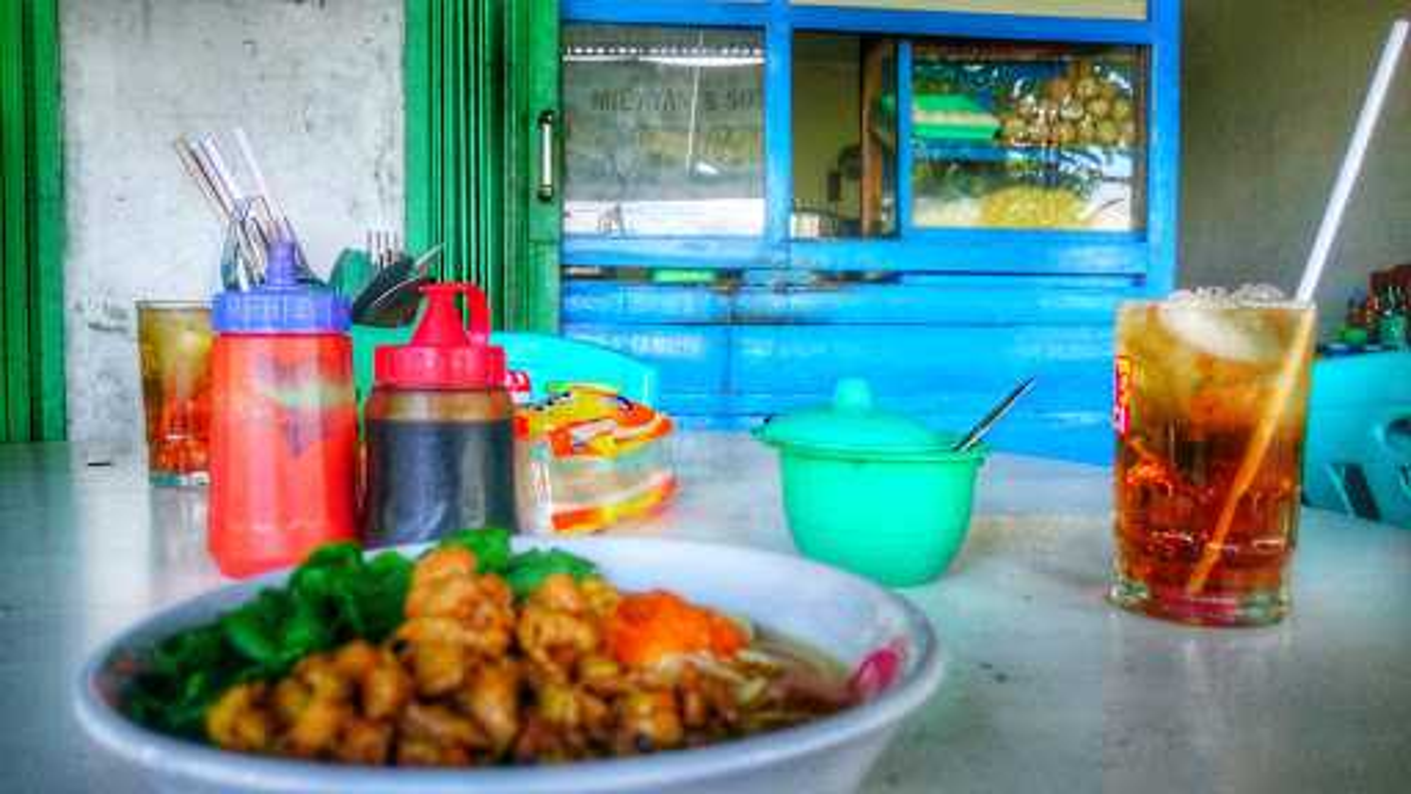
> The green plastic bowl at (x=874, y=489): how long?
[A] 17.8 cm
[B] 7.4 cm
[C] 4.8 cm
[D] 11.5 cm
D
